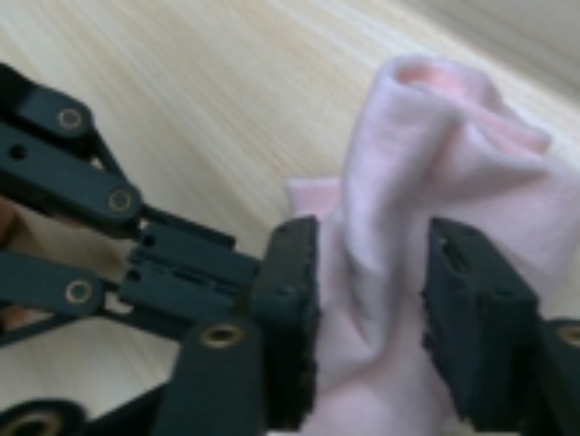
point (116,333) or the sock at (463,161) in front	The sock at (463,161)
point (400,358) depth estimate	3.5 inches
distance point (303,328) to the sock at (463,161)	1.6 inches
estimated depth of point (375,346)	3.4 inches
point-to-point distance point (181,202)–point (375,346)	3.9 inches
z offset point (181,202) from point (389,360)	3.1 inches
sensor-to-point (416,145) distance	3.2 inches
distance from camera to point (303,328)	2.7 inches
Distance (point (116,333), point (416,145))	4.7 inches
